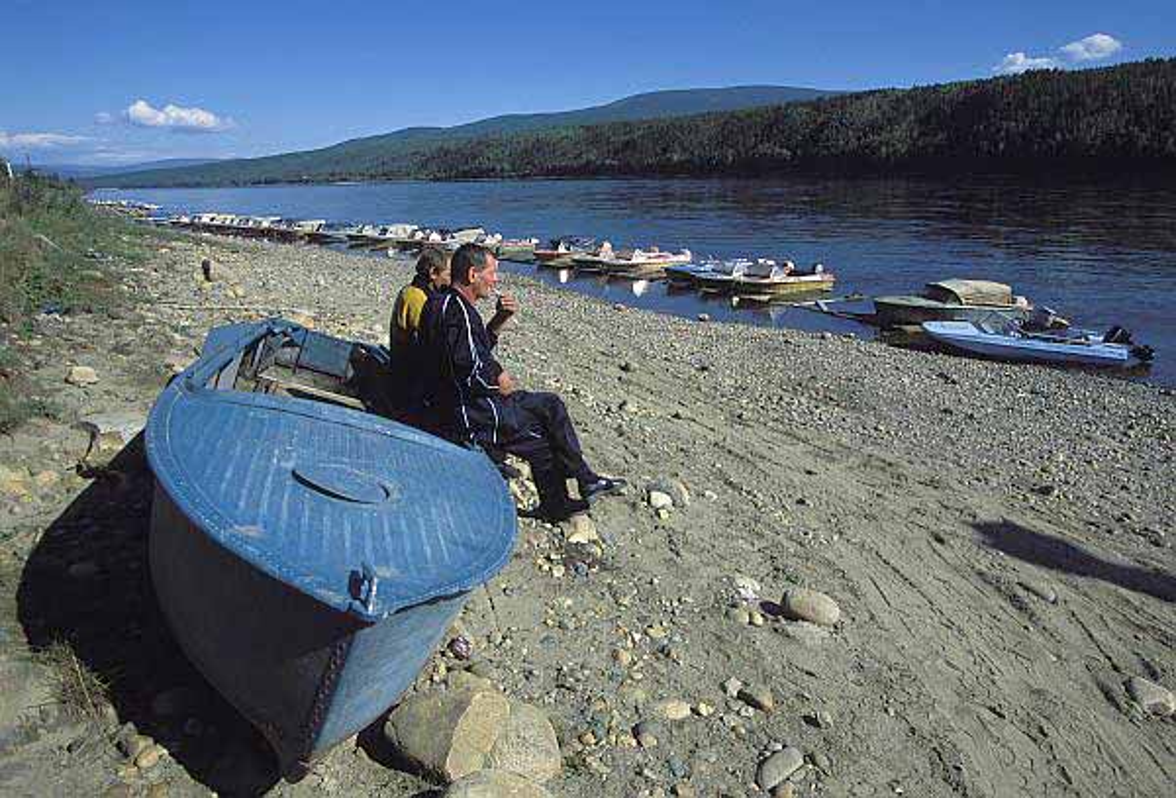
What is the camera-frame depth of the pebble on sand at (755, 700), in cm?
474.2
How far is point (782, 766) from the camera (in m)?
4.230
